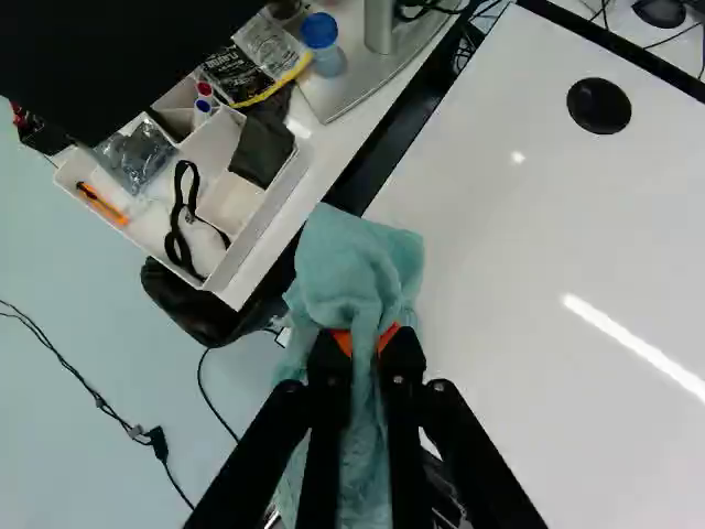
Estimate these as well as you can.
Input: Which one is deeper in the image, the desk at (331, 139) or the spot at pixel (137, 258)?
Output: The spot at pixel (137, 258) lies farther out.
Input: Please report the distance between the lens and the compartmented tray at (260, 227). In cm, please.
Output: Looks like 39.8 centimetres.
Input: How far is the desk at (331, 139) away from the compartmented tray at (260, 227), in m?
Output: Best guess: 0.183 metres.
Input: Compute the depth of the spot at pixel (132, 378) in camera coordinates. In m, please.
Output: It's about 1.130 metres away.
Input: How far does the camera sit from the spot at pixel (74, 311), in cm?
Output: It's 119.1 centimetres away.
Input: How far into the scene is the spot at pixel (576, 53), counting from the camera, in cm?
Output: 36.6 centimetres.
